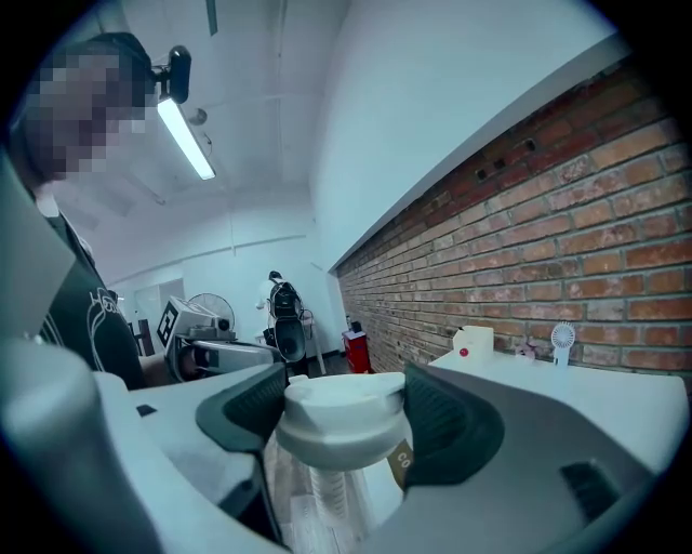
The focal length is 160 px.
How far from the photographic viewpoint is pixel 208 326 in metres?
0.184

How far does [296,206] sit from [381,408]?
2920 millimetres

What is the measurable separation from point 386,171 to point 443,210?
31.8cm

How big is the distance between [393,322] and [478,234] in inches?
33.63

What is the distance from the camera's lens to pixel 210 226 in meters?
2.101

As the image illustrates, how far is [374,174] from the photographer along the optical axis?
763mm

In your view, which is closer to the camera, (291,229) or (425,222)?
(425,222)

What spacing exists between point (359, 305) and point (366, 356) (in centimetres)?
59.7

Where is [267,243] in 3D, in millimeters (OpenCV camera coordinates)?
(-1225, -572, 2368)

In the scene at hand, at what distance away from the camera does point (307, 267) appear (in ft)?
8.229

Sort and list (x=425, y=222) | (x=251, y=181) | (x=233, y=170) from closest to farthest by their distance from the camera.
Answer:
(x=425, y=222)
(x=233, y=170)
(x=251, y=181)

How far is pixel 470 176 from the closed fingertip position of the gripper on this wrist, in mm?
695

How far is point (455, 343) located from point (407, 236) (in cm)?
58.9

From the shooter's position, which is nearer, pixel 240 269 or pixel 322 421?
pixel 322 421

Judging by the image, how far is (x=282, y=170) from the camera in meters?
2.144

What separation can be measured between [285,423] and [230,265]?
2749 millimetres

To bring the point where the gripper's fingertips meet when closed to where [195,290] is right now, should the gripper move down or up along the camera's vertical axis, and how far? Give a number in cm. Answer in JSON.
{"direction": "down", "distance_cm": 9.7}

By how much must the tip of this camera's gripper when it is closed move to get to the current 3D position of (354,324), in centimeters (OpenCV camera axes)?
(9.9, 45.8, 177.7)

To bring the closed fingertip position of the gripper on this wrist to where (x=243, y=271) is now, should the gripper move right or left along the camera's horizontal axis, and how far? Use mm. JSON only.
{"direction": "left", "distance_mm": 1547}

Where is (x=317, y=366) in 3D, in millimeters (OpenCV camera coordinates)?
(-428, 1265, 2237)

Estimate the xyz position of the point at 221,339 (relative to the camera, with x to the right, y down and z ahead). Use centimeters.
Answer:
(-17.4, 8.1, 18.8)

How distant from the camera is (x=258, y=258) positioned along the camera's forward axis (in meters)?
2.319

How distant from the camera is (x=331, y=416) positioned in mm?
64

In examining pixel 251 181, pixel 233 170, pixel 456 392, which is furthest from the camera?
pixel 251 181

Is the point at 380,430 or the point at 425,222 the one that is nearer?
the point at 380,430

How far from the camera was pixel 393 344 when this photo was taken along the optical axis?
1.205 m

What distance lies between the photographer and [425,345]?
0.842 m
